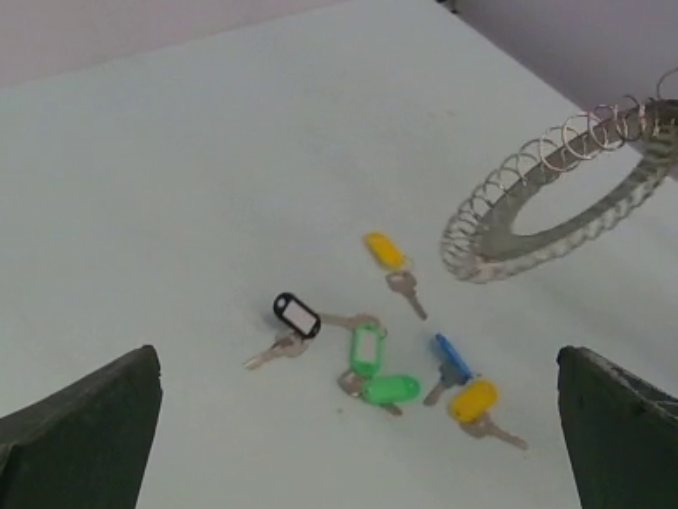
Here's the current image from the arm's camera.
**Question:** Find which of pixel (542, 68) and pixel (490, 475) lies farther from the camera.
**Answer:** pixel (542, 68)

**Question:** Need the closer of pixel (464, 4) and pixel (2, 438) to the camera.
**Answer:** pixel (2, 438)

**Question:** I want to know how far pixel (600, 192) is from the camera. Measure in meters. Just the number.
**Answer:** 0.74

